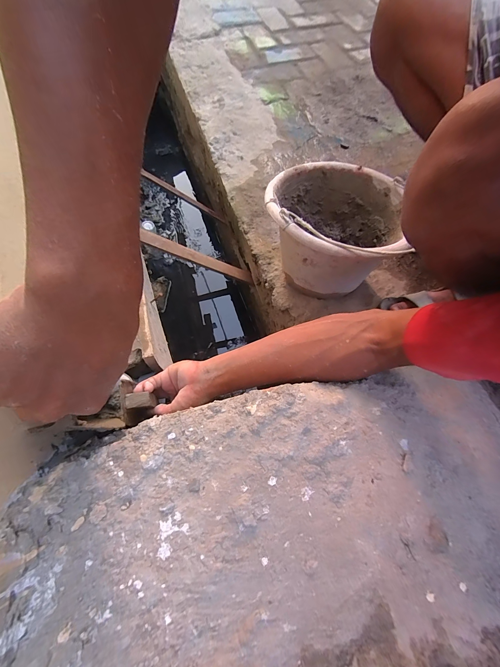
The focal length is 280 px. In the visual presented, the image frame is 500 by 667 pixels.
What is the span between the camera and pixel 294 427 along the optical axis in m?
0.30

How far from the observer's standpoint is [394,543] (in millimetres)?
277

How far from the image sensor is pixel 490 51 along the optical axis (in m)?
0.38

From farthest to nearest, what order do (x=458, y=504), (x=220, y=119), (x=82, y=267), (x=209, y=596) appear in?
(x=220, y=119), (x=458, y=504), (x=209, y=596), (x=82, y=267)

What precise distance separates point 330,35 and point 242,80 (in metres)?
0.47

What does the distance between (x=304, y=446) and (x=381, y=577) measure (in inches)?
5.19

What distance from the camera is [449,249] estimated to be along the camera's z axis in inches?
9.24

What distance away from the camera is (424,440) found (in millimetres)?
340

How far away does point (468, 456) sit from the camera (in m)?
0.34

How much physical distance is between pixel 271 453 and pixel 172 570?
0.13m

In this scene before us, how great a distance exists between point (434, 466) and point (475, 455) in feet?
0.20

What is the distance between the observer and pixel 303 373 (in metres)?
0.36

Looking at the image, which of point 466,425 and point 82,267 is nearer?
point 82,267

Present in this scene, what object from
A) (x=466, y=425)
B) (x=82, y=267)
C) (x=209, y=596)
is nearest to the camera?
(x=82, y=267)

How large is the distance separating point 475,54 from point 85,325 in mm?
601

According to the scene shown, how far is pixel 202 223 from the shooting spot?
3.607 ft

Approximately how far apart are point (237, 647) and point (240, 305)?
0.96m

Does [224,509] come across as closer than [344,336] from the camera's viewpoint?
Yes

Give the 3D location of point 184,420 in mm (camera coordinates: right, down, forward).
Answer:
(-71, 95, 303)

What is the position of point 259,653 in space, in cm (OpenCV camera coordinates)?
(0.7, 25.0, 21.8)

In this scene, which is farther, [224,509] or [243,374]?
[243,374]

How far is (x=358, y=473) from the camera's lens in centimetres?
30.0

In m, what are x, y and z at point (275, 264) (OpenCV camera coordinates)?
(0.054, -0.150, 0.602)
